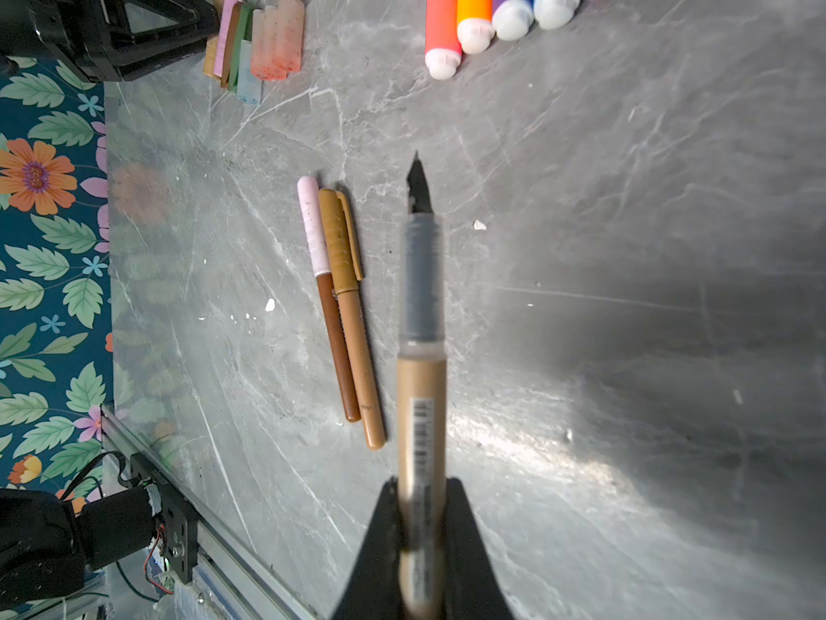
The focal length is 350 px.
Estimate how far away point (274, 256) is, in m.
0.253
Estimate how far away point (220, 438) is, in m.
0.319
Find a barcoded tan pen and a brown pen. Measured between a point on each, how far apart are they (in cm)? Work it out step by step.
Barcoded tan pen: at (414, 427), depth ≈ 7.3 cm
Brown pen: at (308, 188), depth ≈ 21.0 cm
Offset across the image ≈ 11.0 cm
Depth offset = 21.0 - 7.3 = 13.7 cm
Total distance = sqrt(offset across the image^2 + depth offset^2) = sqrt(11.0^2 + 13.7^2) = 17.6 cm
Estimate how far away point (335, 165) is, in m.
0.208
